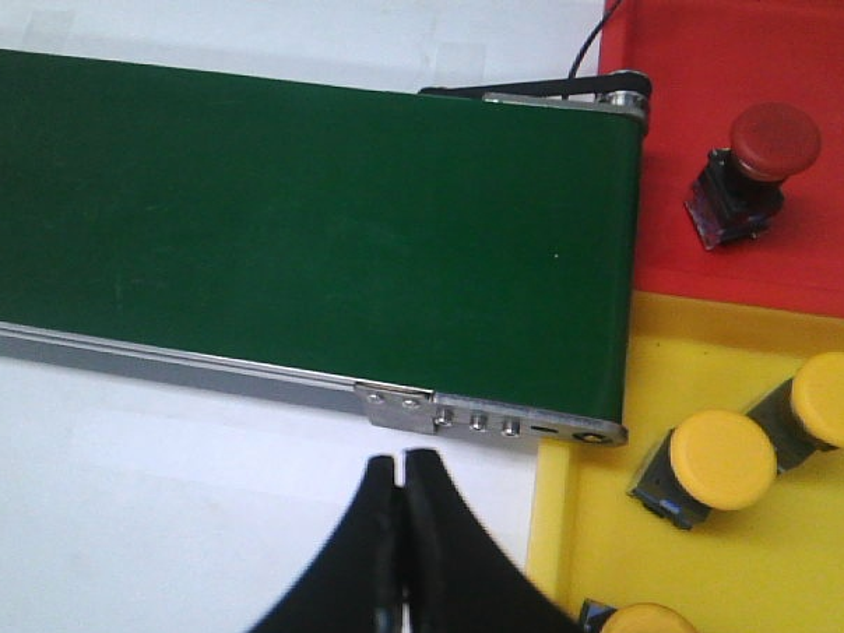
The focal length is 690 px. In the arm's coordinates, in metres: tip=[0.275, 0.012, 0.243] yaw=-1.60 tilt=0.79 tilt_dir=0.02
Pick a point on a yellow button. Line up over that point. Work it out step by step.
Yellow button: pixel (720, 450)
Where the gripper would land: (442, 592)
Error right in the picture ≈ 0.109 m
Error up in the picture ≈ 0.043 m
Picture right, in the arm's axes = (cos(yaw), sin(yaw)) = (cos(-1.60), sin(-1.60)) = (-0.029, -1.000)
Picture up, in the arm's axes = (-sin(yaw), cos(yaw)) = (1.000, -0.029)
Move = error right × picture right + error up × picture up = 0.109 × (-0.029, -1.000) + 0.043 × (1.000, -0.029) = (0.040, -0.110) m
New position = tip + move = (0.275, 0.012) + (0.040, -0.110) = (0.315, -0.098) m
Length of the move = √(0.040² + (-0.110)²) = 0.117 m
Lined up before the move (within 0.02 m)? 0.117 ≥ 0.02, so no
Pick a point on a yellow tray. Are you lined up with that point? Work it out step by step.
Yellow tray: pixel (758, 576)
Where the gripper would land: (442, 592)
Error right in the picture ≈ 0.143 m
Error up in the picture ≈ 0.004 m
Picture right, in the arm's axes = (cos(yaw), sin(yaw)) = (cos(-1.60), sin(-1.60)) = (-0.029, -1.000)
Picture up, in the arm's axes = (-sin(yaw), cos(yaw)) = (1.000, -0.029)
Move = error right × picture right + error up × picture up = 0.143 × (-0.029, -1.000) + 0.004 × (1.000, -0.029) = (0.000, -0.143) m
New position = tip + move = (0.275, 0.012) + (0.000, -0.143) = (0.275, -0.131) m
Length of the move = √(0.000² + (-0.143)²) = 0.143 m
Lined up (within 0.02 m)? 0.143 ≥ 0.02, so no
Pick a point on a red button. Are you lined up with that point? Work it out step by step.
Red button: pixel (776, 140)
Where the gripper would land: (442, 592)
Error right in the picture ≈ 0.158 m
Error up in the picture ≈ 0.180 m
Picture right, in the arm's axes = (cos(yaw), sin(yaw)) = (cos(-1.60), sin(-1.60)) = (-0.029, -1.000)
Picture up, in the arm's axes = (-sin(yaw), cos(yaw)) = (1.000, -0.029)
Move = error right × picture right + error up × picture up = 0.158 × (-0.029, -1.000) + 0.180 × (1.000, -0.029) = (0.175, -0.163) m
New position = tip + move = (0.275, 0.012) + (0.175, -0.163) = (0.450, -0.151) m
Length of the move = √(0.175² + (-0.163)²) = 0.239 m
Lined up (within 0.02 m)? 0.239 ≥ 0.02, so no
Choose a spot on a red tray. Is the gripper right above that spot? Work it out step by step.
Red tray: pixel (717, 56)
Where the gripper would land: (442, 592)
Error right in the picture ≈ 0.178 m
Error up in the picture ≈ 0.296 m
Picture right, in the arm's axes = (cos(yaw), sin(yaw)) = (cos(-1.60), sin(-1.60)) = (-0.029, -1.000)
Picture up, in the arm's axes = (-sin(yaw), cos(yaw)) = (1.000, -0.029)
Move = error right × picture right + error up × picture up = 0.178 × (-0.029, -1.000) + 0.296 × (1.000, -0.029) = (0.291, -0.187) m
New position = tip + move = (0.275, 0.012) + (0.291, -0.187) = (0.566, -0.175) m
Length of the move = √(0.291² + (-0.187)²) = 0.346 m
Lined up (within 0.02 m)? 0.346 ≥ 0.02, so no
